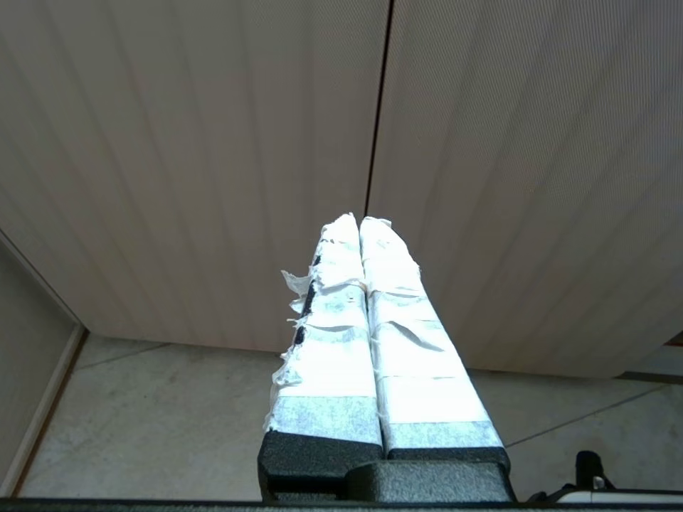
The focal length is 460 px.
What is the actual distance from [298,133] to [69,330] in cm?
61.4

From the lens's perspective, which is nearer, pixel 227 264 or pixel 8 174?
pixel 8 174

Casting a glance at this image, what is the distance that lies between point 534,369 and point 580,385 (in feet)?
0.392

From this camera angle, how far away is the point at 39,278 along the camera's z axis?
2.181 feet

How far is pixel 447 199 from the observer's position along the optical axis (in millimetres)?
442

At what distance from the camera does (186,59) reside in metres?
0.338

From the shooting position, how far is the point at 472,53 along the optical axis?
1.065 ft

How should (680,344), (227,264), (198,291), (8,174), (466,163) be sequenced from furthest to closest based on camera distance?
(680,344), (198,291), (227,264), (8,174), (466,163)

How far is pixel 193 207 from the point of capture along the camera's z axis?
472 millimetres

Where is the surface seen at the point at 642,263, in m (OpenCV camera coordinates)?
(0.316, 0.008, 0.502)

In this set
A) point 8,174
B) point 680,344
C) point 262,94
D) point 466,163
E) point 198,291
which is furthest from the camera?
point 680,344

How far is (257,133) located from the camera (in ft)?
1.277

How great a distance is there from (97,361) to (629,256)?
799mm

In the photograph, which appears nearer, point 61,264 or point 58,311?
point 61,264

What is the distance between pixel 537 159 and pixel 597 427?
562 mm

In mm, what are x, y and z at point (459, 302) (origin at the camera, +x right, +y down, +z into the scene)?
(147, 59, 590)

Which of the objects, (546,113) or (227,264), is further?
(227,264)

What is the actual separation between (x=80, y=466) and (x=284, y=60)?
2.215ft

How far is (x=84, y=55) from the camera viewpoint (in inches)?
13.41

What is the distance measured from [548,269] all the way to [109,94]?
0.465 m

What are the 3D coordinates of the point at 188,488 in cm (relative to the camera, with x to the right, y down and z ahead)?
(-22.7, 34.5, 66.9)

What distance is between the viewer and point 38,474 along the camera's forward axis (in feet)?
2.190

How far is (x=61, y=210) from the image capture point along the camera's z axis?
0.491 meters
